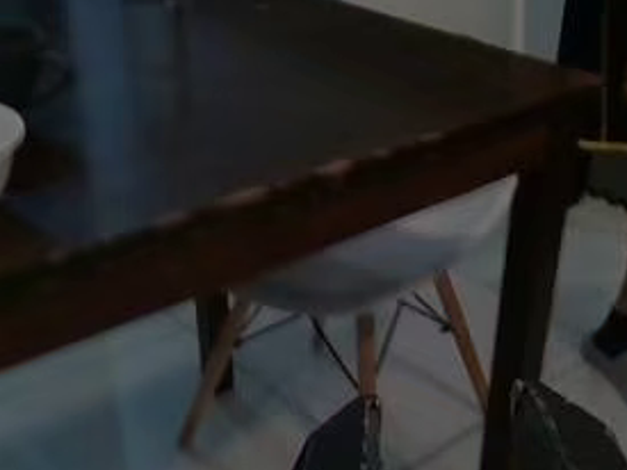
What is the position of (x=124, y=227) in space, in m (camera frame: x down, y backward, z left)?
(-0.005, -0.581, 0.116)

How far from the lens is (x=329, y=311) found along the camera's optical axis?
1103 mm

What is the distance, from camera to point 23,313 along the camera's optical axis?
550mm

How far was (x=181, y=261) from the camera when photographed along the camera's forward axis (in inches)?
23.68

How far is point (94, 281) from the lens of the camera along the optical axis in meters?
0.57

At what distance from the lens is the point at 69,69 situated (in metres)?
0.88

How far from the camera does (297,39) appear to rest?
953 millimetres

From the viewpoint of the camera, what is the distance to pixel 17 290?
0.54 metres

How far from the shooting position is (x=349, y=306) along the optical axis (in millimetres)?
1098

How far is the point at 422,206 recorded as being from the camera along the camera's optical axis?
2.524ft
